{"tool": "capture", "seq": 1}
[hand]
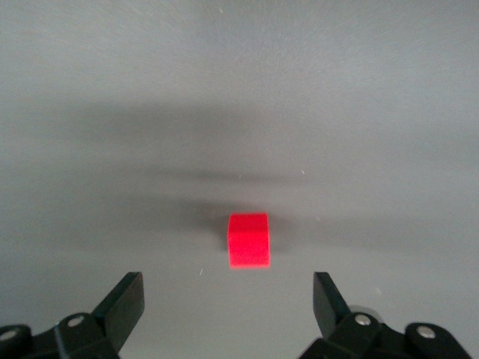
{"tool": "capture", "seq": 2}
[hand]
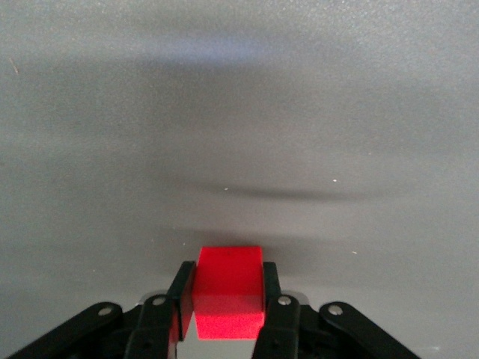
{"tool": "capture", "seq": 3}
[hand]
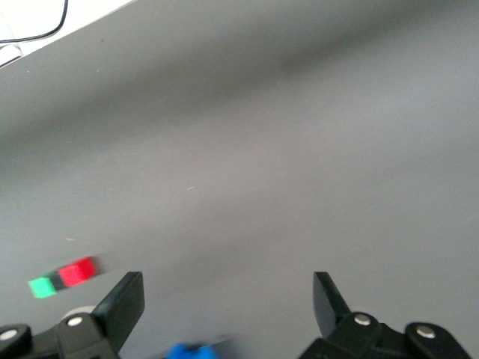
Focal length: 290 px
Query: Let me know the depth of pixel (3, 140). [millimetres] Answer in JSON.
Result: {"result_mm": 516}
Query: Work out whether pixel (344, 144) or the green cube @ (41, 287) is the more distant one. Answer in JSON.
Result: {"result": "green cube @ (41, 287)"}
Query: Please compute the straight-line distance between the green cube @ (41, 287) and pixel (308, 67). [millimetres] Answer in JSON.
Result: {"result_mm": 617}
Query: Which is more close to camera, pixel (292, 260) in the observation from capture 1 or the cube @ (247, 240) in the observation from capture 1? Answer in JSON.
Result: {"result": "cube @ (247, 240) in the observation from capture 1"}
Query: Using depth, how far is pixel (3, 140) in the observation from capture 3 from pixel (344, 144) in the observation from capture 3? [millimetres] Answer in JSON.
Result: {"result_mm": 593}
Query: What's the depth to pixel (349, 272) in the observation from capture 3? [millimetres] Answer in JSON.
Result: {"result_mm": 490}
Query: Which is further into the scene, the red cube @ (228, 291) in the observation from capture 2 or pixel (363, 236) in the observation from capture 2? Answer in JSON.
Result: {"result": "pixel (363, 236) in the observation from capture 2"}
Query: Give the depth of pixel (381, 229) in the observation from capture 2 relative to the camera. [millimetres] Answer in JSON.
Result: {"result_mm": 156}
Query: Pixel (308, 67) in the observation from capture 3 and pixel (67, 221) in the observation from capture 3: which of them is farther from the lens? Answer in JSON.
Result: {"result": "pixel (67, 221) in the observation from capture 3"}
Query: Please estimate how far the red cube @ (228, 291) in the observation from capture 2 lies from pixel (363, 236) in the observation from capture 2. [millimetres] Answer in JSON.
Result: {"result_mm": 79}
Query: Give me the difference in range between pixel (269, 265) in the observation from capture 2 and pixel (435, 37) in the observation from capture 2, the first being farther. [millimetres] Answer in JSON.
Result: {"result_mm": 38}
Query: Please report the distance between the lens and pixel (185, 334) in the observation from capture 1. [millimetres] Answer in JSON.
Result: {"result_mm": 327}
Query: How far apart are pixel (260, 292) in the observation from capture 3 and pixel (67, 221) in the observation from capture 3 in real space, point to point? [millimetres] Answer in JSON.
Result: {"result_mm": 382}
